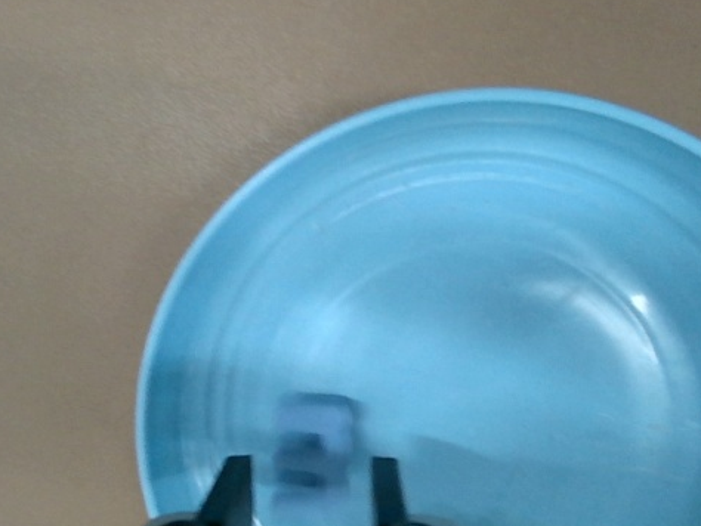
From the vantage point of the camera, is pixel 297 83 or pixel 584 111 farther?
pixel 297 83

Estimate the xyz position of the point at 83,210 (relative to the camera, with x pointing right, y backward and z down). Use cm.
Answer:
(-8.7, -18.7, -1.7)

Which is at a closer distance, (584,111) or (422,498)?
(584,111)

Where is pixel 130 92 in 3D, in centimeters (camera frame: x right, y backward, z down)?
(-6.9, -18.1, -5.3)

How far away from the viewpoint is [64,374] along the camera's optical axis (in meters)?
0.193

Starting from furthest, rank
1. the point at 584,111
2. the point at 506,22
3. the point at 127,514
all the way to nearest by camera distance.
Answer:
the point at 127,514, the point at 506,22, the point at 584,111

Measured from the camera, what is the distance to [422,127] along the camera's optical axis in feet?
0.510

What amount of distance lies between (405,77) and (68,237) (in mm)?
120

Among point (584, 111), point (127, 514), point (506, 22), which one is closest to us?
point (584, 111)

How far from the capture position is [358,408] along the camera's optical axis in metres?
0.176

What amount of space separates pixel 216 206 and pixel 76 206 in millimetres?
48

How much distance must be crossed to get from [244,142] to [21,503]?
15.2 centimetres

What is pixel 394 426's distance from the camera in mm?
175

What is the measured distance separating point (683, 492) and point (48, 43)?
238mm

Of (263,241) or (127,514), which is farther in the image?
(127,514)

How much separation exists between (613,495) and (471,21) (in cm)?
14.6

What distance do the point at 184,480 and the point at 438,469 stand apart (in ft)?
0.256

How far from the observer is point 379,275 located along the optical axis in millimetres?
170

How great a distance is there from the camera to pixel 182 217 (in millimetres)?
183

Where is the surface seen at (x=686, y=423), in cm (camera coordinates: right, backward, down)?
(9.7, -16.3, 4.6)

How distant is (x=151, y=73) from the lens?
0.180 m

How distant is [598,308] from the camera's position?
0.545ft

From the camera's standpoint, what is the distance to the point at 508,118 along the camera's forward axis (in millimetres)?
153
